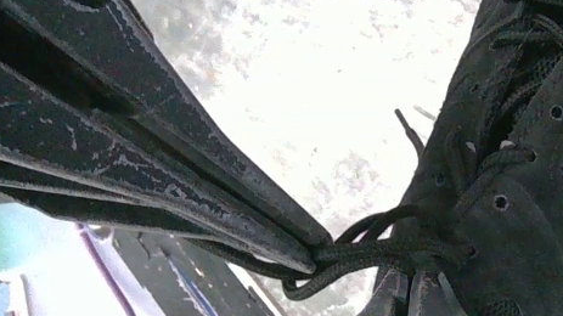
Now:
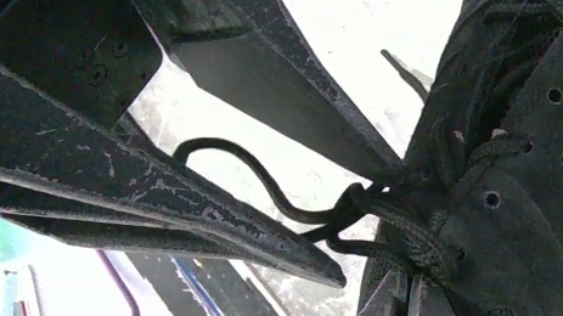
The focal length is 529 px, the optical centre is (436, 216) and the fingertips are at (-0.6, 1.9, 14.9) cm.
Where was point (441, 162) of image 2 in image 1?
[455, 170]
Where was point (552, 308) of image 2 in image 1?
[552, 301]
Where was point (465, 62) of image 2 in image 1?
[476, 82]
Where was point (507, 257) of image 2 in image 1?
[513, 253]
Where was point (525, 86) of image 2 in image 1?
[531, 104]
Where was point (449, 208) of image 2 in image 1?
[461, 210]
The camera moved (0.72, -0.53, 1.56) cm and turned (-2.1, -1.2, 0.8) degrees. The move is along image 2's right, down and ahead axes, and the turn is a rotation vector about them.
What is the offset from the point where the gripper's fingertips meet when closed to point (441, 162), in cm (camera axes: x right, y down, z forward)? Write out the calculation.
In image 1: (455, 170)
Lens distortion: small
Without the rotation = (455, 170) rotated by (2.1, 1.2, -0.8) degrees = (465, 150)
Disparity in x = 465 − 441 = 24 px
Pixels from centre = 465 − 436 = 29 px
Depth = (focal length × move right − pixels from centre × move ahead) ÷ disparity = (529 × 0.72 − 29 × 1.56) ÷ 24 = (380.88 − 45.24) ÷ 24 = 335.64 ÷ 24 = 14.0 cm
Right of the camera = (x − centre x) × depth ÷ focal length = (441 − 436) × 14.0 ÷ 529 = 0.1 cm
Down from the camera = (y − centre y) × depth ÷ focal length = (162 − 216) × 14.0 ÷ 529 = -1.4 cm
Offset = (right, down, depth) − fingertips = (0.1, -1.4, 14.0) − (-0.6, 1.9, 14.9) = (0.7, -3.3, -0.9) cm
If I closed now, would that point be between the fingertips? no
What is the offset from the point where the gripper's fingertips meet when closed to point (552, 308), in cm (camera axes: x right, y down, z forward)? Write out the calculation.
In image 1: (552, 301)
Lens distortion: small
Without the rotation = (552, 301) rotated by (2.1, 1.2, -0.8) degrees = (564, 280)
Disparity in y = 280 − 308 = -28 px
Pixels from centre = 280 − 216 = 64 px
Depth = (focal length × move down − pixels from centre × move ahead) ÷ disparity = (529 × (-0.53) − 64 × 1.56) ÷ (-28) = (-280.37 − 99.84) ÷ (-28) = -380.21 ÷ (-28) = 13.6 cm
Right of the camera = (x − centre x) × depth ÷ focal length = (552 − 436) × 13.6 ÷ 529 = 3.0 cm
Down from the camera = (y − centre y) × depth ÷ focal length = (308 − 216) × 13.6 ÷ 529 = 2.4 cm
Offset = (right, down, depth) − fingertips = (3.0, 2.4, 13.6) − (-0.6, 1.9, 14.9) = (3.6, 0.5, -1.3) cm
If I closed now, would that point be between the fingertips? maybe
